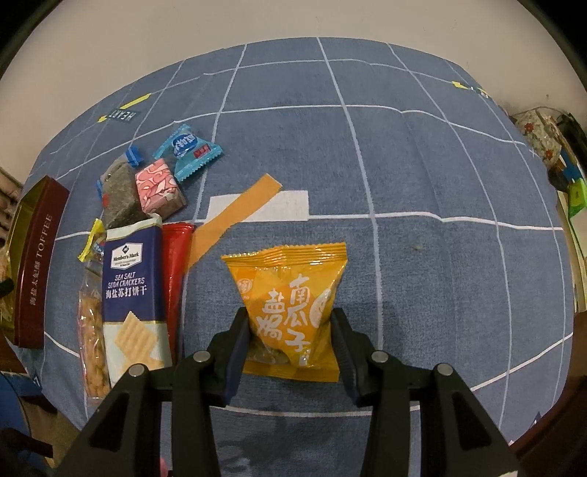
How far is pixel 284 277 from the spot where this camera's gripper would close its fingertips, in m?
0.03

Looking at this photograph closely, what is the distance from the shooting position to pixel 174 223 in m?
0.15

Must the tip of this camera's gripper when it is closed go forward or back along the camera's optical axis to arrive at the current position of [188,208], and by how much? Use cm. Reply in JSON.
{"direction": "forward", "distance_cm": 3.1}

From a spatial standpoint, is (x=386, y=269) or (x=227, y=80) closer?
(x=386, y=269)

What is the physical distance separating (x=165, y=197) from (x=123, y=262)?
2.16 inches

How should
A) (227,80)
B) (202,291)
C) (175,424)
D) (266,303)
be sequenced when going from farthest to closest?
(227,80)
(202,291)
(266,303)
(175,424)

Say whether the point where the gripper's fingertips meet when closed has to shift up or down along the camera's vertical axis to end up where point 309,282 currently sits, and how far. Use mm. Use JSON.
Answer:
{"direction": "up", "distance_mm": 22}

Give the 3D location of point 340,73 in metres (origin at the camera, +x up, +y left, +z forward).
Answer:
(0.223, -0.063, 0.207)

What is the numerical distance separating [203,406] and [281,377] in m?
0.07

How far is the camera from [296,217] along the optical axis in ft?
0.49

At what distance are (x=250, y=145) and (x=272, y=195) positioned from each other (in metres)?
0.06

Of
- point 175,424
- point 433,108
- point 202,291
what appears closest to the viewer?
point 175,424

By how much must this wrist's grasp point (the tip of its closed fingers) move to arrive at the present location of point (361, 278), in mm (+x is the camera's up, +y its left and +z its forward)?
(22, -42, 2)

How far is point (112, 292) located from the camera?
112 mm

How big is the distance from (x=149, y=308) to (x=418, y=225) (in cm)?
18.0

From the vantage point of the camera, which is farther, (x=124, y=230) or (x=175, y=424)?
(x=124, y=230)

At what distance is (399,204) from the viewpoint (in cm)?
14.4

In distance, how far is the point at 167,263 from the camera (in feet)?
0.43

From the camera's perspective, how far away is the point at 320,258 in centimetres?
11.7

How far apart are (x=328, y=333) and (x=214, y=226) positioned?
0.10m

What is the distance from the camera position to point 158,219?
128 mm

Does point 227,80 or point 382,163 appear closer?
point 382,163

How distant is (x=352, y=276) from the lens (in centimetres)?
13.2

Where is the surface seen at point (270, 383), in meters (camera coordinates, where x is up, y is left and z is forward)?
(-0.076, 0.011, 0.118)

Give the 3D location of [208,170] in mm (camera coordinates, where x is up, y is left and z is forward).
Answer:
(70, 67, 170)

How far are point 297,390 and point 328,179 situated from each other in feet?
0.47

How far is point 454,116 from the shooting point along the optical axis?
17.5cm
